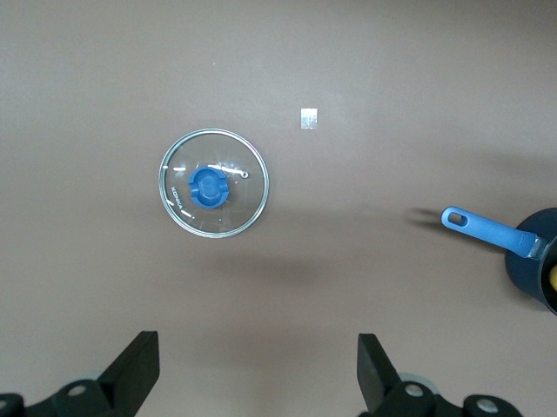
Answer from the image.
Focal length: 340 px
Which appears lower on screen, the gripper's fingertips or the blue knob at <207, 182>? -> The gripper's fingertips are lower in the shot.
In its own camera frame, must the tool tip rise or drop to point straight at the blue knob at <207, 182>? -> Move the hand up.
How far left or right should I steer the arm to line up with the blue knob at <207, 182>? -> 0.094 m to the left to line up with the blue knob at <207, 182>.
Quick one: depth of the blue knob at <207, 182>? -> Roughly 0.476 m from the viewpoint.
